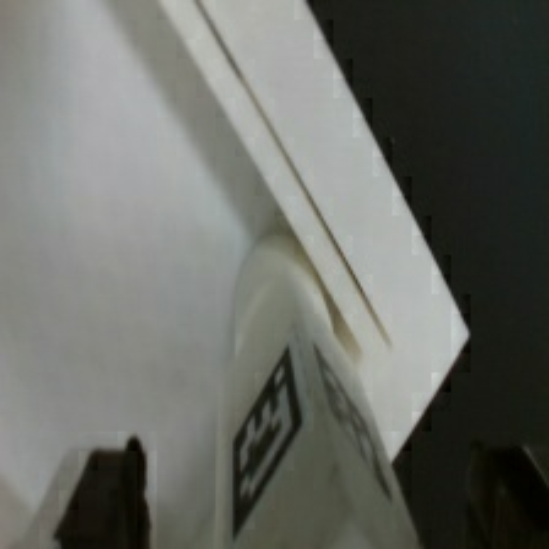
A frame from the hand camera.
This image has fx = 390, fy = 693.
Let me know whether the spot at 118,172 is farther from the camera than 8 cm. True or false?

True.

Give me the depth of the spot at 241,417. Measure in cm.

10.0

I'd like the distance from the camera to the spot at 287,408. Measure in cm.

8.5

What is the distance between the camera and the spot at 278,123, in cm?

11.5

